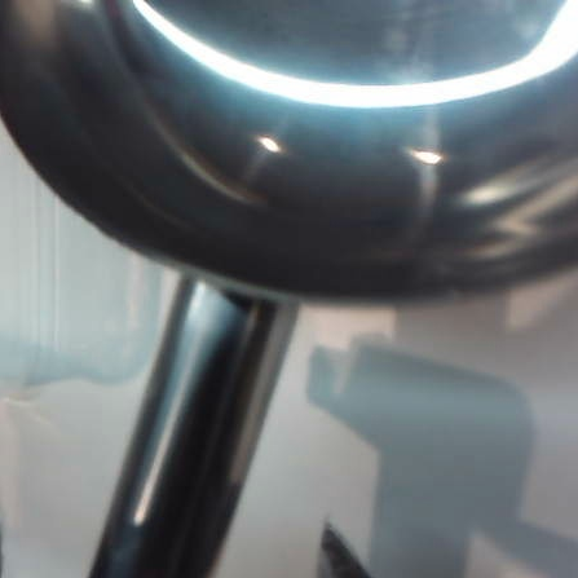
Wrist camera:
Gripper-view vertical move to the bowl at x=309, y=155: up
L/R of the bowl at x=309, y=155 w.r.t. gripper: right
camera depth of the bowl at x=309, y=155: 12.0 cm
